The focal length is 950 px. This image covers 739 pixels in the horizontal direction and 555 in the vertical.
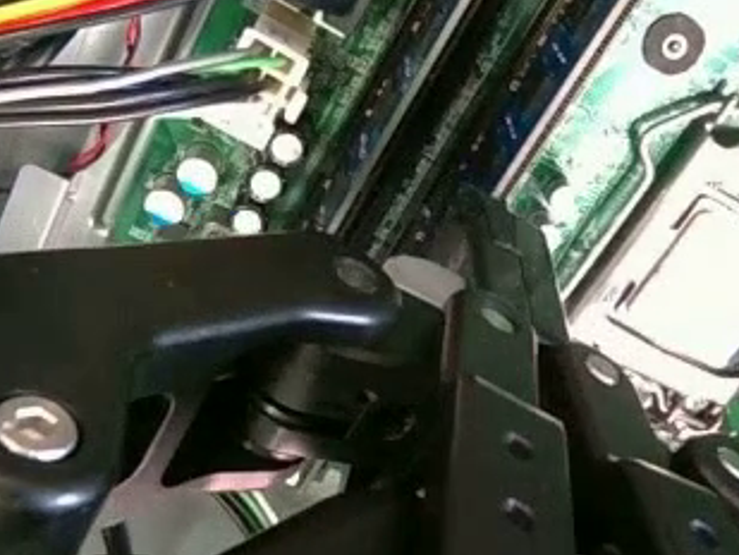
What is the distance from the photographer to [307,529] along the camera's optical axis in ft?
0.276

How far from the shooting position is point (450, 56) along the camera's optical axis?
0.586 feet

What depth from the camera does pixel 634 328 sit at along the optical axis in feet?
0.672

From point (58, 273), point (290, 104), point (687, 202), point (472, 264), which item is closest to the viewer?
point (58, 273)

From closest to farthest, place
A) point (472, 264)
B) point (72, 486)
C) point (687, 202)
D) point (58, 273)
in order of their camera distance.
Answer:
point (72, 486), point (58, 273), point (472, 264), point (687, 202)

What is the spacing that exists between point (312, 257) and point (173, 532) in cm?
15.9

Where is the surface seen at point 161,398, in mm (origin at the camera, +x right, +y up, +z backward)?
(-22, -13, -100)

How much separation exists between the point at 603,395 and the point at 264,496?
0.127 meters

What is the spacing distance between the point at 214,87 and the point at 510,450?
0.082 meters

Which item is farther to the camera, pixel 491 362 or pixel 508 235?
pixel 508 235

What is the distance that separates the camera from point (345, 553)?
0.083 metres

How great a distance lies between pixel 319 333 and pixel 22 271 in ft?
0.111

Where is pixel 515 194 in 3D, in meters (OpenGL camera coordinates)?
(0.030, 0.017, -0.193)

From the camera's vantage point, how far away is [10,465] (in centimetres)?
7.2

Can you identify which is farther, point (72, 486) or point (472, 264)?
point (472, 264)

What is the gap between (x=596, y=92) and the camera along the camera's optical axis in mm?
185

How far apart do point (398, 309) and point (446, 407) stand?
0.024m

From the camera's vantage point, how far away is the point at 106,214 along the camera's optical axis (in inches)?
8.15

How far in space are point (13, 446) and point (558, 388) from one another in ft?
0.236

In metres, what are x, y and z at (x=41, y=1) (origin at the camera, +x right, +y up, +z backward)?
(-0.043, 0.036, -0.128)

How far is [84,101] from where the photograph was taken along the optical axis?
0.138m

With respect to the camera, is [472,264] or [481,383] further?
[472,264]

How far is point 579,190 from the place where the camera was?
195 millimetres
